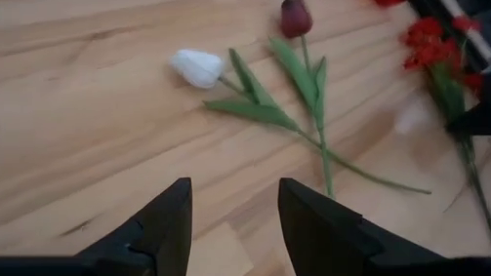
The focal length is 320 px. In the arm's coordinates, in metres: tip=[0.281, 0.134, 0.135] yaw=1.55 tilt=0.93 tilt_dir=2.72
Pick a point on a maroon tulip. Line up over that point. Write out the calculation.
Maroon tulip: pixel (297, 22)
Where the gripper would land: (134, 249)
Offset right in the image ≈ 0.151 m
Offset up in the image ≈ 0.253 m
Image right, in the arm's axes = (cos(yaw), sin(yaw)) = (cos(1.55), sin(1.55)) = (0.021, 1.000)
Image up, in the arm's axes = (-sin(yaw), cos(yaw)) = (-1.000, 0.021)
Move = offset right × image right + offset up × image up = 0.151 × (0.021, 1.000) + 0.253 × (-1.000, 0.021) = (-0.250, 0.156) m
Goal = tip + move = (0.281, 0.134) + (-0.250, 0.156) = (0.031, 0.290) m
Distance to move = √((-0.250)² + 0.156²) = 0.295 m
Already lined up (within 0.02 m)? 0.295 ≥ 0.02, so no
